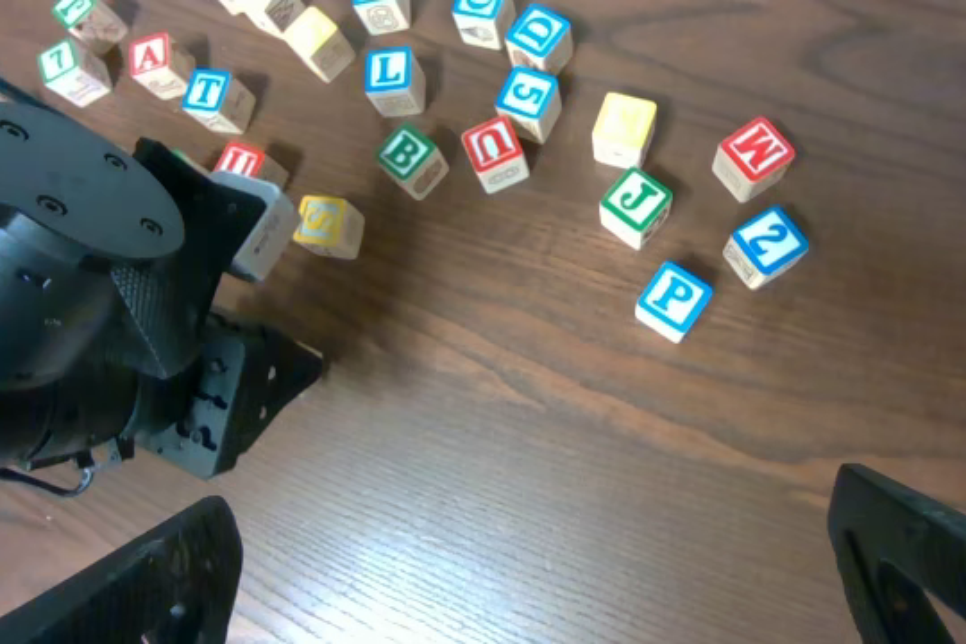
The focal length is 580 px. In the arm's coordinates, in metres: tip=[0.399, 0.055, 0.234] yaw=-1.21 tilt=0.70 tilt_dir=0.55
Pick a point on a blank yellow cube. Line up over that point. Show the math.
Blank yellow cube: at (313, 36)
Where the gripper would land: (585, 491)
Gap right in the image: about -0.170 m
Gap up in the image: about 0.289 m
Image right, in the arm's axes = (cos(yaw), sin(yaw)) = (cos(-1.21), sin(-1.21)) = (0.353, -0.936)
Image up, in the arm's axes = (-sin(yaw), cos(yaw)) = (0.936, 0.353)
Move = gap right * image right + gap up * image up = -0.170 * (0.353, -0.936) + 0.289 * (0.936, 0.353) = (0.210, 0.261) m
Target = tip + move = (0.399, 0.055) + (0.210, 0.261) = (0.609, 0.316) m
Length of the move = sqrt(0.210^2 + 0.261^2) = 0.335 m
Already lined up (within 0.02 m)? 0.335 >= 0.02, so no
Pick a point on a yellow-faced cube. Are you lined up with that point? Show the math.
Yellow-faced cube: at (623, 127)
Where the gripper would land: (585, 491)
Gap right in the image: about 0.029 m
Gap up in the image: about 0.202 m
Image right, in the arm's axes = (cos(yaw), sin(yaw)) = (cos(-1.21), sin(-1.21)) = (0.353, -0.936)
Image up, in the arm's axes = (-sin(yaw), cos(yaw)) = (0.936, 0.353)
Move = gap right * image right + gap up * image up = 0.029 * (0.353, -0.936) + 0.202 * (0.936, 0.353) = (0.199, 0.044) m
Target = tip + move = (0.399, 0.055) + (0.199, 0.044) = (0.598, 0.099) m
Length of the move = sqrt(0.199^2 + 0.044^2) = 0.204 m
Lined up (within 0.02 m)? 0.204 >= 0.02, so no
